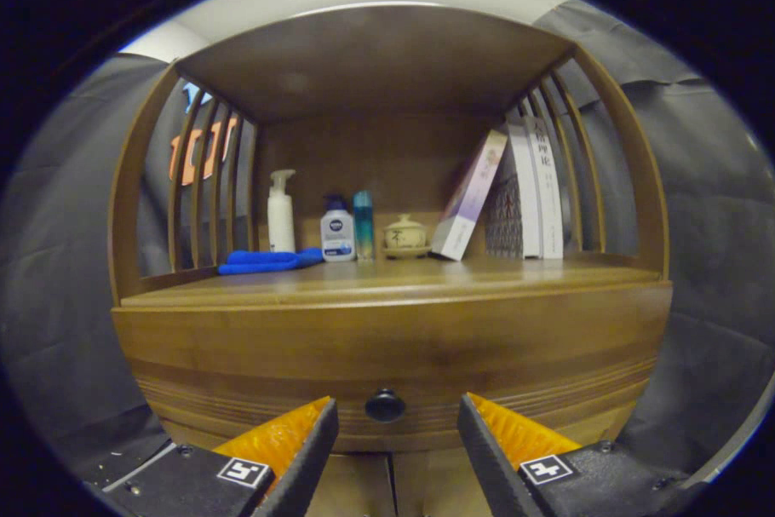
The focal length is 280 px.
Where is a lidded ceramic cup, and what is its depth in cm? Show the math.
Location: (404, 235)
Opposite edges: (384, 236), (430, 236)
Size in pixels = 430 − 384 = 46 px
True size ≈ 7.6 cm
Distance = focal length × true size ÷ size in pixels = 280 × 7.6 ÷ 46 = 46.3 cm
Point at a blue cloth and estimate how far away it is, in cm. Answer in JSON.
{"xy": [268, 261], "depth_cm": 37.6}
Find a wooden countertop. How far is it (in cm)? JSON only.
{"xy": [391, 287], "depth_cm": 18.8}
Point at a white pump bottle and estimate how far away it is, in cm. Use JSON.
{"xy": [281, 210], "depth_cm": 42.6}
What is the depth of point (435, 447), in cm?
19.2
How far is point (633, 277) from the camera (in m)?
0.184
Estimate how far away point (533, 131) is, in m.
0.315
